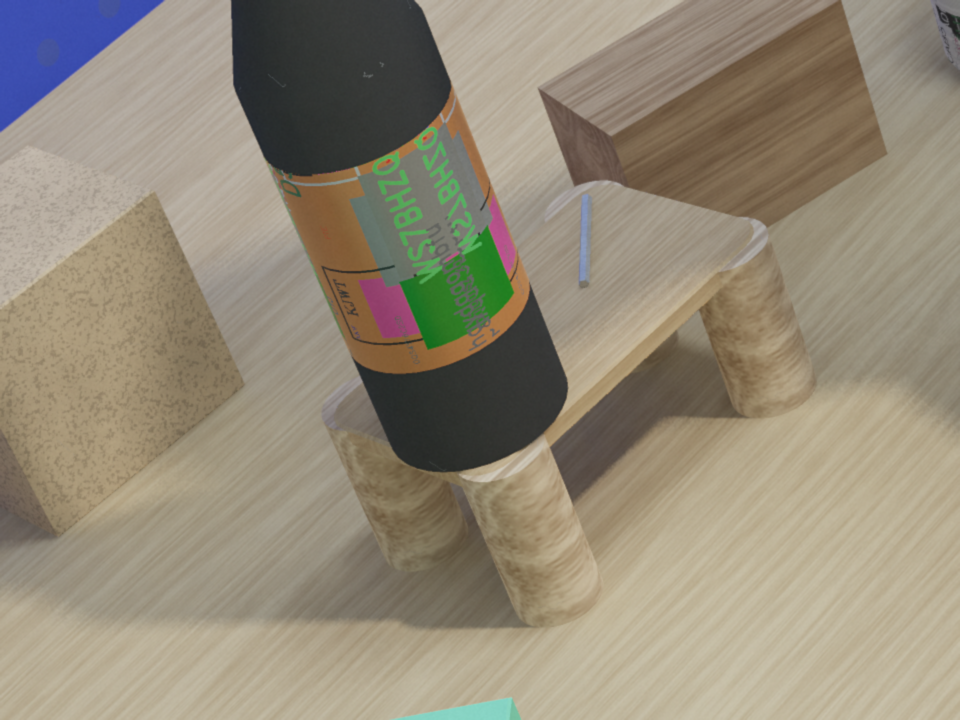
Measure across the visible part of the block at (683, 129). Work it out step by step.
Actual size ≈ 11.2 cm
Edge pixels: (569, 172), (860, 64)
Size in the image = √((860 − 569)² + (172 − 64)²) = 310 px
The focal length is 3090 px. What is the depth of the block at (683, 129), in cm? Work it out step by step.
Depth = focal length × actual size ÷ size in the image = 3090 × 11.2 ÷ 310 = 111.6 cm
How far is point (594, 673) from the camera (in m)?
0.96
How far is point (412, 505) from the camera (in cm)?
101.5
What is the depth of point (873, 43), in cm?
120.2
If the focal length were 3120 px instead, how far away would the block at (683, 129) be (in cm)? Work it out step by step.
Depth = focal length × actual size ÷ size in the image = 3120 × 11.2 ÷ 310 = 112.7 cm
